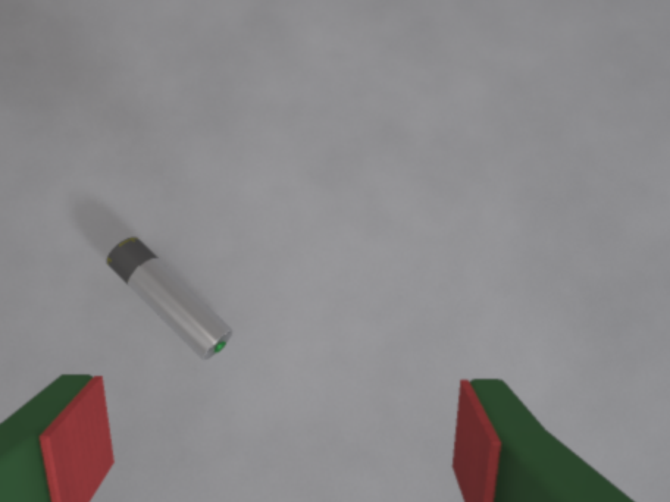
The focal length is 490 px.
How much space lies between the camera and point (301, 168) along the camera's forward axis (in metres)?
0.199

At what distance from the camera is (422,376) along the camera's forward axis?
0.176 metres

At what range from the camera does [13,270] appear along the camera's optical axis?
0.178 m

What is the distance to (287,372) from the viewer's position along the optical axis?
0.568ft

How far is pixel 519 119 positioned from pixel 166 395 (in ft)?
0.592

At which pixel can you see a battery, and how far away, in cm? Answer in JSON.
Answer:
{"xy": [169, 297], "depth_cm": 16.4}

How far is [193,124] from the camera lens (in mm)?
202

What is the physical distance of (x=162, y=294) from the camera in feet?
0.540

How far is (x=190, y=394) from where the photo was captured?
168 mm

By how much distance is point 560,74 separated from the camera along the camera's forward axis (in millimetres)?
223

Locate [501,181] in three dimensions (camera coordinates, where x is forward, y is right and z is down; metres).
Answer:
(0.203, 0.068, -0.029)

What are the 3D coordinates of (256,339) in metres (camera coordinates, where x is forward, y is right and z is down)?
(0.176, -0.029, 0.032)
